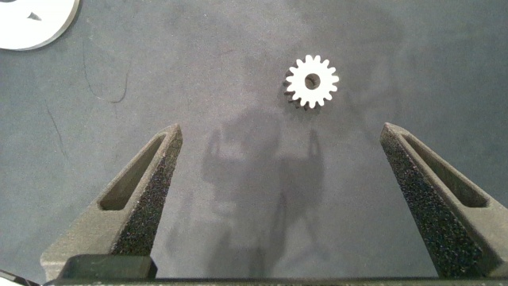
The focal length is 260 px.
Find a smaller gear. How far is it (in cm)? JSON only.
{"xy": [311, 79], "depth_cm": 26.7}
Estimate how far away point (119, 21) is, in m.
0.27
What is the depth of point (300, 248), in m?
0.30
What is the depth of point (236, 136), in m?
0.28
